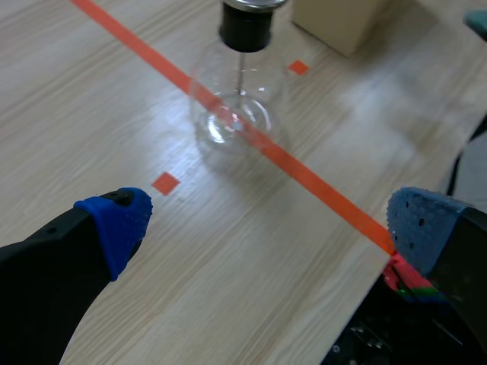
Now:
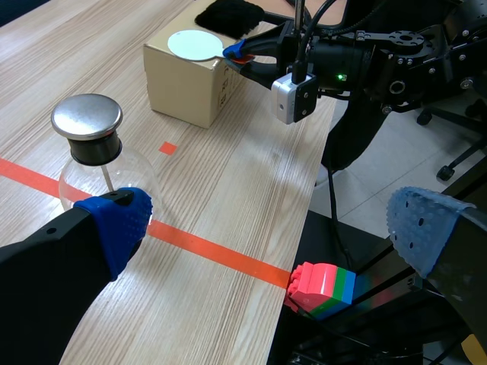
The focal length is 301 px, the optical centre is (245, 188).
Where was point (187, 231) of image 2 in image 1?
[299, 159]
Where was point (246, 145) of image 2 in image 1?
[388, 87]
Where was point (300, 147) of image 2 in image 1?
[456, 104]
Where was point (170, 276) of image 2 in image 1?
[271, 199]
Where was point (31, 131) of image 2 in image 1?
[169, 17]
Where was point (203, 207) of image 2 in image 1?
[322, 141]
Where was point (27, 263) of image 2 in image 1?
on the gripper
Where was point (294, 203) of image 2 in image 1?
[427, 167]
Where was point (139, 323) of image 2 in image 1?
[230, 234]
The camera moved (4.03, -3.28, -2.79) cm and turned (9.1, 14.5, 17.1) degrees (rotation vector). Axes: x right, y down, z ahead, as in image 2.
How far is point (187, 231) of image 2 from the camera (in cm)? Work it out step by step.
Match in image 1: (299, 159)
Lens distortion: small
Corrected for the turn = (299, 159) rotated by (-9.1, -14.5, -17.1) degrees = (219, 203)
Disparity in x = 219 - 187 = 32 px
Pixels from centre = 219 - 245 = -26 px
Depth = (focal length * move right - pixels from centre * move ahead) / disparity = (301 * 4.03 - (-26) * (-2.79)) / 32 = (1213.03 - 72.54) / 32 = 1140.49 / 32 = 35.6 cm
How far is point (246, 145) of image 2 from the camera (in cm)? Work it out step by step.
Match in image 1: (388, 87)
Lens distortion: small
Corrected for the turn = (388, 87) rotated by (-9.1, -14.5, -17.1) degrees = (275, 120)
Disparity in x = 275 - 246 = 29 px
Pixels from centre = 275 - 245 = 30 px
Depth = (focal length * move right - pixels from centre * move ahead) / disparity = (301 * 4.03 - 30 * (-2.79)) / 29 = (1213.03 - (-83.7)) / 29 = 1296.73 / 29 = 44.7 cm
